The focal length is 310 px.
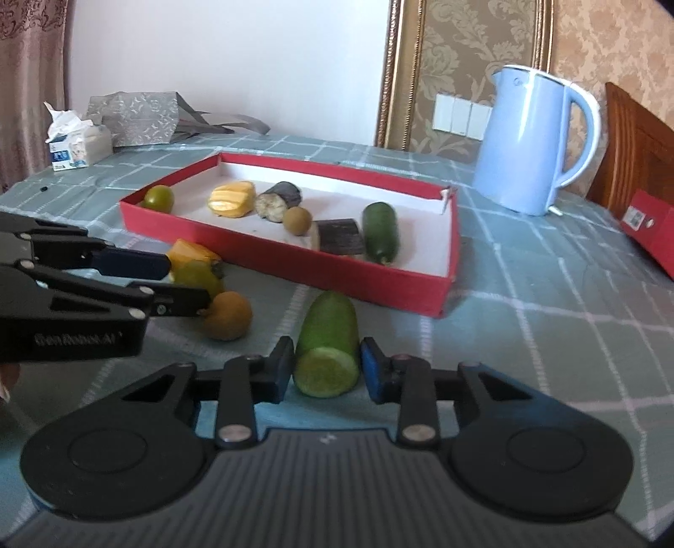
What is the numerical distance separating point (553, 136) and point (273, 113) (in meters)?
0.706

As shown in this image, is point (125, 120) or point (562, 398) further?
point (125, 120)

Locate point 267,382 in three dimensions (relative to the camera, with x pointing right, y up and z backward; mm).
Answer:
(-18, -34, -89)

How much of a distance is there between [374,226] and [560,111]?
0.380m

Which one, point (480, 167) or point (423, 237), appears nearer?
point (423, 237)

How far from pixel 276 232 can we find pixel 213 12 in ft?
2.763

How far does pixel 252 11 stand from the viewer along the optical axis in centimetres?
63.7

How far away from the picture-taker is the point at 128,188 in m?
0.376

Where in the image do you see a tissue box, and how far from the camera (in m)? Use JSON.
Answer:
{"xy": [72, 148], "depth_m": 0.449}

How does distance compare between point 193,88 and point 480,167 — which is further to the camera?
point 193,88

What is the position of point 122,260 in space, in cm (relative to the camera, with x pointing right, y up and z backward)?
(-12.8, 0.4, -16.6)

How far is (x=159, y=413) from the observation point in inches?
2.23

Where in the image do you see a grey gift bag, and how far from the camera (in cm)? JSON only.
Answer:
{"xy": [135, 114], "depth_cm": 53.9}

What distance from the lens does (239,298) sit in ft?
0.589

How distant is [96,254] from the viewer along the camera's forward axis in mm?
151

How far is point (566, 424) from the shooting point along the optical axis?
0.158 ft

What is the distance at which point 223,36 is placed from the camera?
68.5 cm

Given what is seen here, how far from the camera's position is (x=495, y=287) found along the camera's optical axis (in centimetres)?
24.8

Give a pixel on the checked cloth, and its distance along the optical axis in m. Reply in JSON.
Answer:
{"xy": [547, 328], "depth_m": 0.208}

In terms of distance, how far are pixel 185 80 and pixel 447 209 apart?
34.71 inches
